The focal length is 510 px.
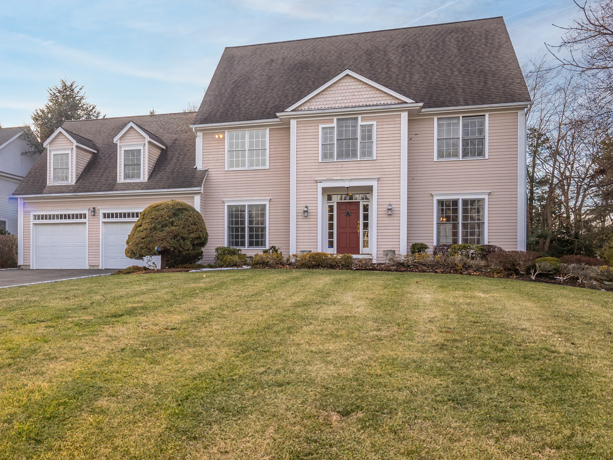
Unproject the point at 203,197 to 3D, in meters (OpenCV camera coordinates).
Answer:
(-4.19, -1.33, 20.05)

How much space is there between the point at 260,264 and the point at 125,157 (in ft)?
26.9

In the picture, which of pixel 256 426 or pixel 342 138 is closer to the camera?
pixel 256 426

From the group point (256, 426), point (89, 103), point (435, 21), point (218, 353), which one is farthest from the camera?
point (89, 103)

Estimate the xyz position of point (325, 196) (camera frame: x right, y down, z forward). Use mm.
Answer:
(588, -1275, 19285)

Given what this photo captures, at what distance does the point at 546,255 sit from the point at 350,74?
8672mm

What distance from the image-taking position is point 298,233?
750 inches

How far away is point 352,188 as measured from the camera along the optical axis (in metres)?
19.1

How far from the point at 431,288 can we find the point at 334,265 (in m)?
5.69

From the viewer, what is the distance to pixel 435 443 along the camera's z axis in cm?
404

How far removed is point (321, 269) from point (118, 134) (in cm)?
1076

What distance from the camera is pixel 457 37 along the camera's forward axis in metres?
21.5

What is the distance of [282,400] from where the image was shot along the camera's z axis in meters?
4.60

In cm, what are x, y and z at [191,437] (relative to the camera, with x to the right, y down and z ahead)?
(-88, 154, 384)

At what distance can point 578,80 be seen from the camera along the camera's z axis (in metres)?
27.2

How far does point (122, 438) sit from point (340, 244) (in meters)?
15.7

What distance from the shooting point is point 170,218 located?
679 inches

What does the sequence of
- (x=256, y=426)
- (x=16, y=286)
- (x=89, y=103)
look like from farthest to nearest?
1. (x=89, y=103)
2. (x=16, y=286)
3. (x=256, y=426)

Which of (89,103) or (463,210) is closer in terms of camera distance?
(463,210)

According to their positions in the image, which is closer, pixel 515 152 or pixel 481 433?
pixel 481 433

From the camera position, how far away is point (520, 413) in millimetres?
4665

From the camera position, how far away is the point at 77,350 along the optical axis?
562cm

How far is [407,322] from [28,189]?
1949cm
